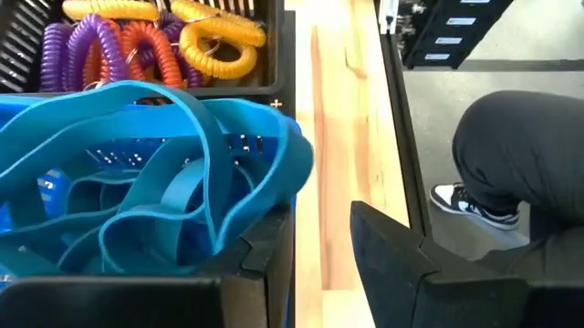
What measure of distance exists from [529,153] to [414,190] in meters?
0.37

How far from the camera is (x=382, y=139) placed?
34.0 centimetres

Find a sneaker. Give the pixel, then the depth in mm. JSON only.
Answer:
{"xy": [465, 205], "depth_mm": 966}

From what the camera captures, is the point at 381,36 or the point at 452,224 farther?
the point at 452,224

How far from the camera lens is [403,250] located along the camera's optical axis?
0.07 metres

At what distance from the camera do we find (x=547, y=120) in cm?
49.9

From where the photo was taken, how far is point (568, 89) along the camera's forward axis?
1.36 metres

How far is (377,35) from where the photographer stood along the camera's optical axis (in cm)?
39.0

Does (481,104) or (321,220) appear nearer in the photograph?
(321,220)

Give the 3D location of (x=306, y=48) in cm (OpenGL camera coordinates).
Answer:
(1.6, 15.4, -38.6)

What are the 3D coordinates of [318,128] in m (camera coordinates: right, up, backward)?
(0.030, 0.045, -0.351)

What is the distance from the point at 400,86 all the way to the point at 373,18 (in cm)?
11.3

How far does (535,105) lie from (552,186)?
14.6 cm

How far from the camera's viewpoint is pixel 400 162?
1.092ft

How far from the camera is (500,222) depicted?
89.8 centimetres

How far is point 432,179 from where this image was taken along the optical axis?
3.826ft

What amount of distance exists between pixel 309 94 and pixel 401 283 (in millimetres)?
319

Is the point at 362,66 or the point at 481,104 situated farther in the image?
the point at 481,104
